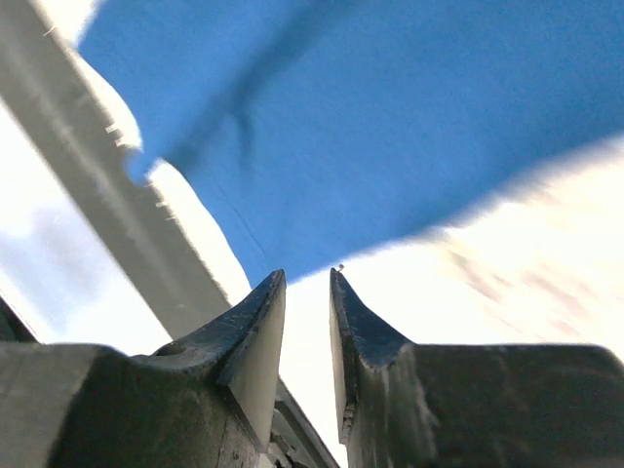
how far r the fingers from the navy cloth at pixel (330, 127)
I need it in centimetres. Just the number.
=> 8.3
